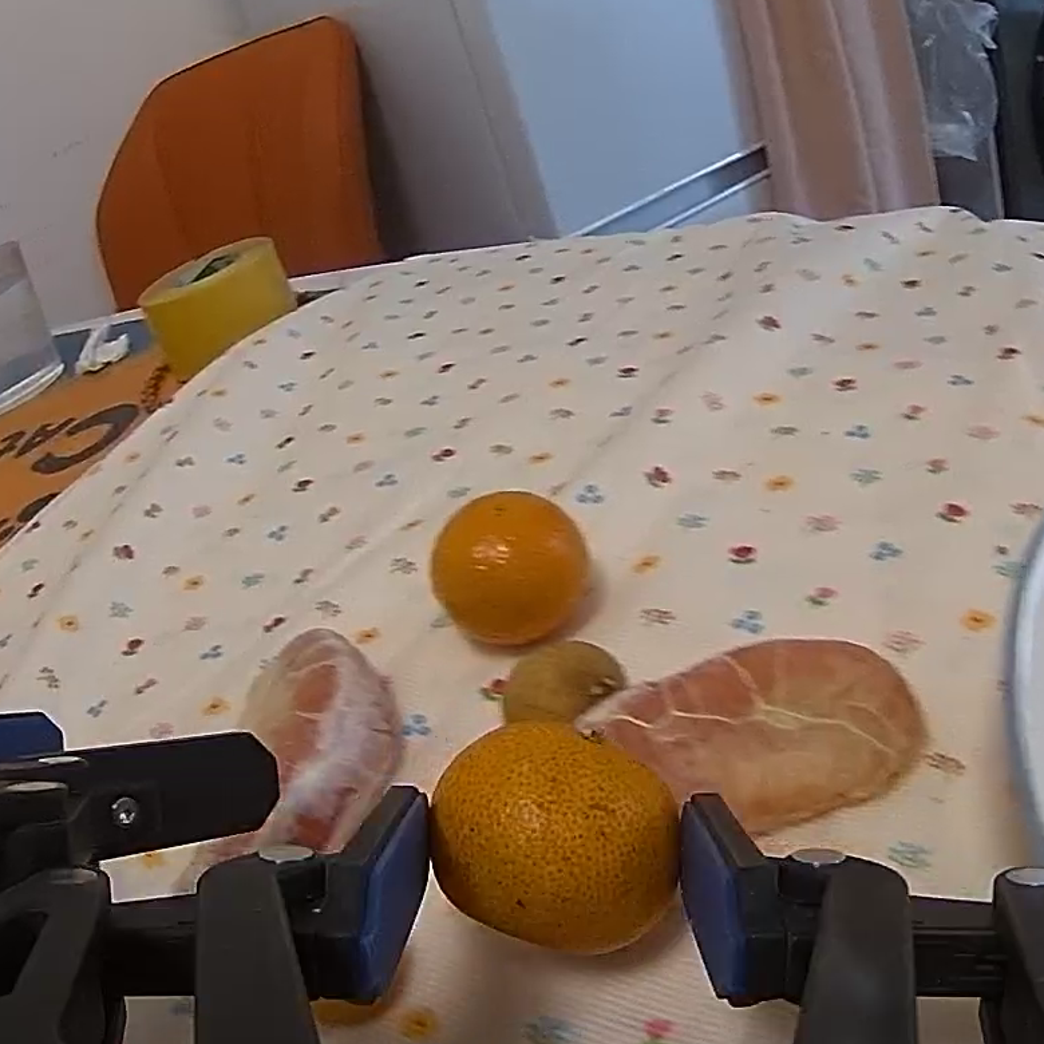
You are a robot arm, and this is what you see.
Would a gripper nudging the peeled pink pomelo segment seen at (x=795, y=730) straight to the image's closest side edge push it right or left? right
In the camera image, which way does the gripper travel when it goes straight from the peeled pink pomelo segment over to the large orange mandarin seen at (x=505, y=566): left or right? left
